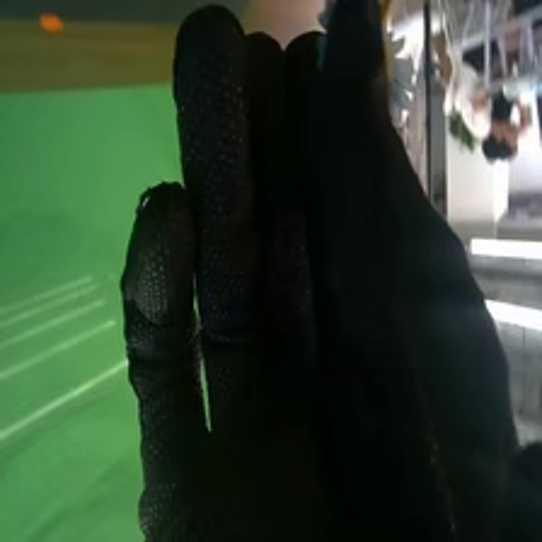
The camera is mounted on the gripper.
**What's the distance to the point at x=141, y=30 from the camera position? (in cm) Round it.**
24 centimetres

